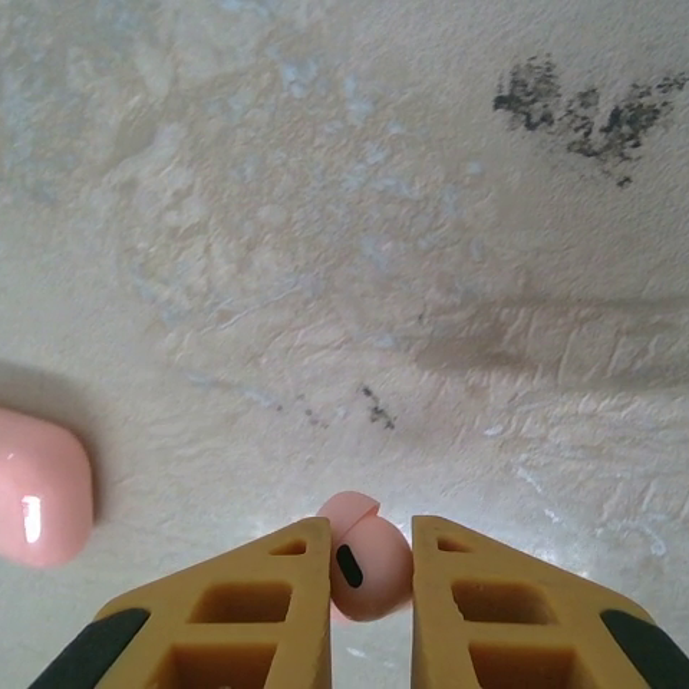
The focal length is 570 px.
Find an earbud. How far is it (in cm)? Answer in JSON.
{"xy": [375, 582], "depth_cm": 8.5}
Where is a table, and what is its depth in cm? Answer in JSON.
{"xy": [518, 287], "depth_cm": 11.4}
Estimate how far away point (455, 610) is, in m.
0.064
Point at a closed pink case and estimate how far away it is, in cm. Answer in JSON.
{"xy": [2, 483], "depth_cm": 15.3}
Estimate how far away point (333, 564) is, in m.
0.083
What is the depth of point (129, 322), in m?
0.150
